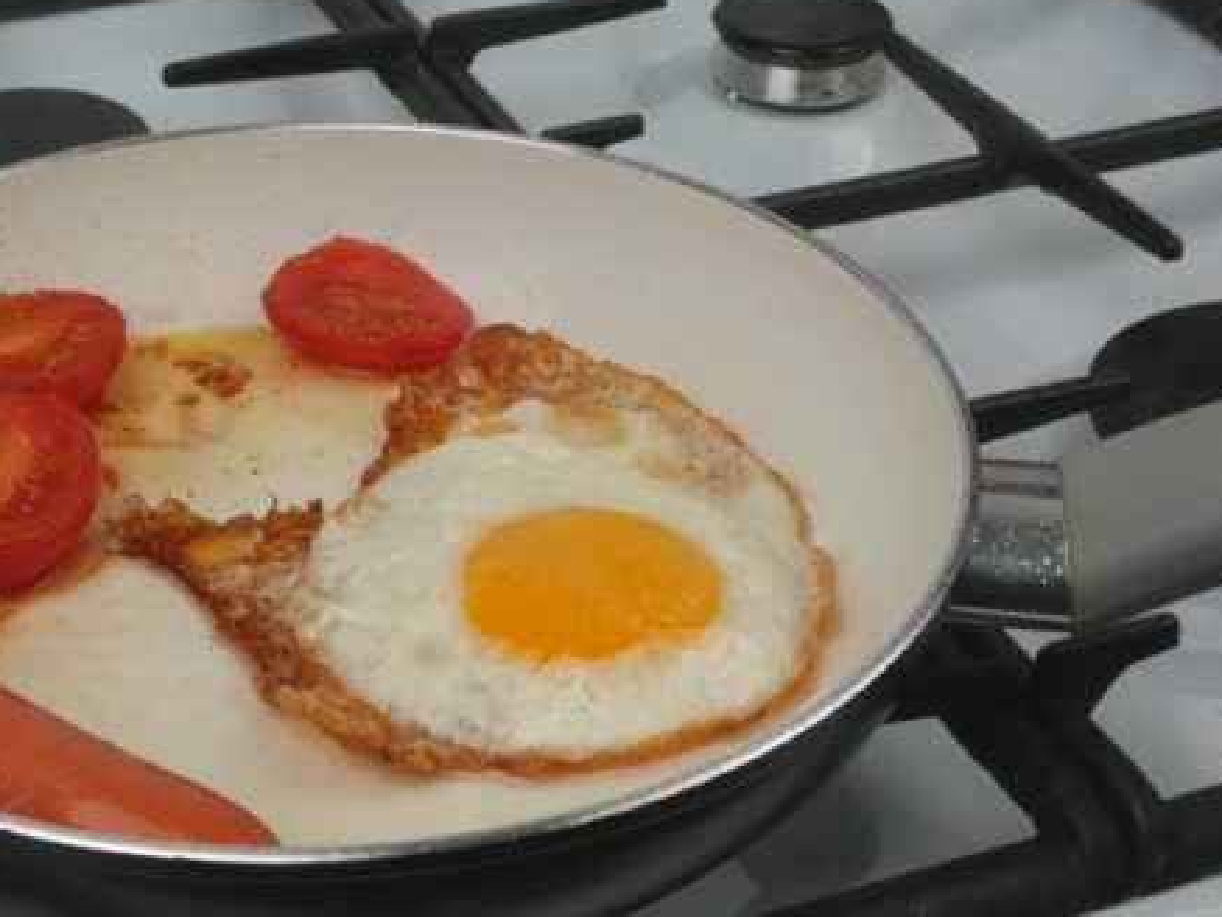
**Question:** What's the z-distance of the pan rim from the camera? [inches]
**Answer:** The depth is 18.8 inches.

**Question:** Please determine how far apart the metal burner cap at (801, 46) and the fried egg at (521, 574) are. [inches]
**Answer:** About 9.6 inches apart.

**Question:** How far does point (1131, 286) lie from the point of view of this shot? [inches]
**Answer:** Around 28.1 inches.

